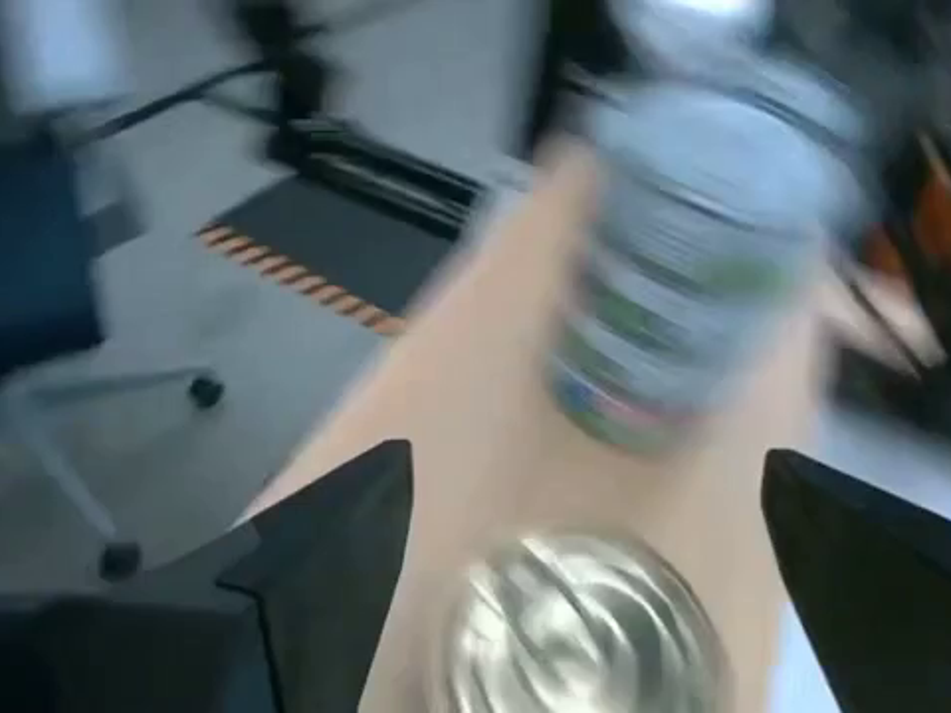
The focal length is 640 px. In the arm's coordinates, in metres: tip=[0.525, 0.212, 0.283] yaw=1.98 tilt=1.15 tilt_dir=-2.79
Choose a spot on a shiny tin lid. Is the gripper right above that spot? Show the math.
Shiny tin lid: at (581, 624)
Spot straight below the gripper: (531, 661)
Gap right in the image ≈ 0.013 m
Gap up in the image ≈ 0.011 m
Image right, in the arm's axes = (cos(yaw), sin(yaw)) = (cos(1.98), sin(1.98)) = (-0.398, 0.917)
Image up, in the arm's axes = (-sin(yaw), cos(yaw)) = (-0.917, -0.398)
Move = gap right · image right + gap up · image up = 0.013 · (-0.398, 0.917) + 0.011 · (-0.917, -0.398) = (-0.015, 0.008) m
Goal = tip + move = (0.525, 0.212) + (-0.015, 0.008) = (0.510, 0.220) m
Distance to move = √((-0.015)² + 0.008²) = 0.017 m
Lined up (within 0.02 m)? 0.017 < 0.02, so yes
